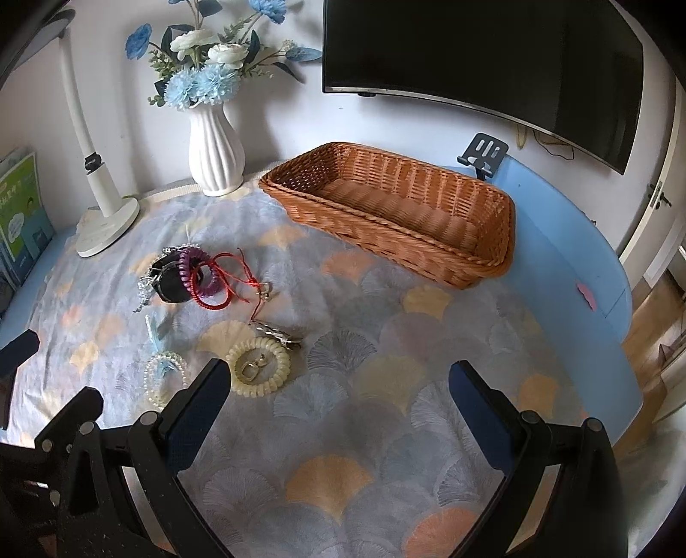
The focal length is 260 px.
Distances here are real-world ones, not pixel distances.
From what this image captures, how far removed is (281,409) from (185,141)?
0.48 metres

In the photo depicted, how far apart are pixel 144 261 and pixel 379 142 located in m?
0.46

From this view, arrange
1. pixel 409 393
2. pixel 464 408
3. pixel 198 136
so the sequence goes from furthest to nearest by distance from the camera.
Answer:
pixel 198 136, pixel 409 393, pixel 464 408

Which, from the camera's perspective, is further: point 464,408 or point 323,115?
point 323,115

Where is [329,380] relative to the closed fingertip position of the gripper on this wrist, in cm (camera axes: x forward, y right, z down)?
(6.7, -1.0, 3.8)

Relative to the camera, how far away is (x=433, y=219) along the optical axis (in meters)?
0.33

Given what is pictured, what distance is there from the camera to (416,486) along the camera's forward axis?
13.9 centimetres

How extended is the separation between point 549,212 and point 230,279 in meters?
0.49

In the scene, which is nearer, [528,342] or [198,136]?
[528,342]

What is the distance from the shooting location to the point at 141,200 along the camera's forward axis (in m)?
0.39

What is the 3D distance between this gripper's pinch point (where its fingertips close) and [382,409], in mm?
82

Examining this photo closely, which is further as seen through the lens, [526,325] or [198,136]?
[198,136]

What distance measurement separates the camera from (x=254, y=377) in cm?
19.5

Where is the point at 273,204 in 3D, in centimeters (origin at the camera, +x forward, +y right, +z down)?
(36.5, -10.0, -11.7)

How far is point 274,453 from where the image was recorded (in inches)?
6.13

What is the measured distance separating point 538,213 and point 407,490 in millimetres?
463

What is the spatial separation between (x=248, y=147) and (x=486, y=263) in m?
0.44

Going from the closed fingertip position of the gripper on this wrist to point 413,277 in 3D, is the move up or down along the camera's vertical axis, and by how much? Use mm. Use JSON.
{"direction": "up", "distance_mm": 44}

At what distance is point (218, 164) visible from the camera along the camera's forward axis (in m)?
0.34

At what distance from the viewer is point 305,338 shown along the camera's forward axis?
223 millimetres

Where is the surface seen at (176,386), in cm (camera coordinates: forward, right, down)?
(18.3, -14.2, 8.7)

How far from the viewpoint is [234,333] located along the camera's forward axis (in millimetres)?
224

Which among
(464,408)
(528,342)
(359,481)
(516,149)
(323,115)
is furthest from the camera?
(516,149)

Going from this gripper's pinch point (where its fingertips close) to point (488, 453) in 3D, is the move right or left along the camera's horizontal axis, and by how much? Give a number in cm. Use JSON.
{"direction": "right", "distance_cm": 4.4}

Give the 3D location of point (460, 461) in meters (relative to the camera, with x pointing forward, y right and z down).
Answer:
(0.148, 0.088, 0.130)

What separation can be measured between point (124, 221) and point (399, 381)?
1.563 ft

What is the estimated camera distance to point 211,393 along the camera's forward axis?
8.3cm
